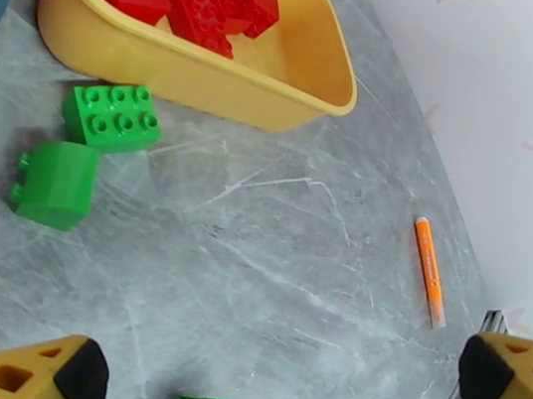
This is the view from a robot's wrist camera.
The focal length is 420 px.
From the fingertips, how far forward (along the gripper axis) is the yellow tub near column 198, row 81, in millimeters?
164
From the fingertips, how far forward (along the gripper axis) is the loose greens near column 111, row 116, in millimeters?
130
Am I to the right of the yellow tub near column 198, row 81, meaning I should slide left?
yes
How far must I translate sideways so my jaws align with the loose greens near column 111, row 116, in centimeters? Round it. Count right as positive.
-9
